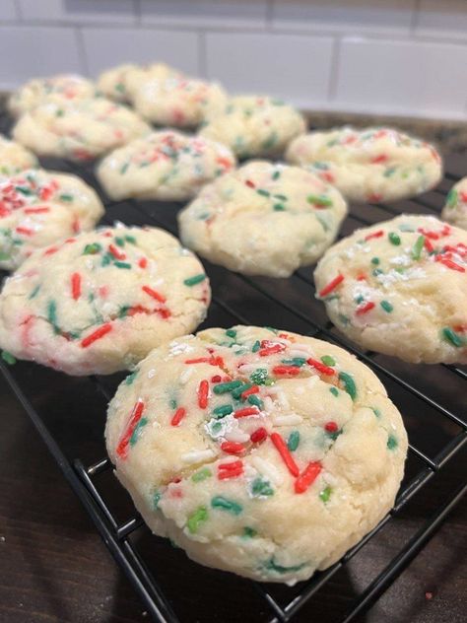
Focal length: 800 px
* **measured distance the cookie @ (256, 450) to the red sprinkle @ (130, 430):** 29 mm
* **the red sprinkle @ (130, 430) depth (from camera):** 173 mm
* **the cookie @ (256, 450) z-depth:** 163 mm
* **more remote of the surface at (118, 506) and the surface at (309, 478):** the surface at (118, 506)
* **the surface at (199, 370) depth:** 180 mm
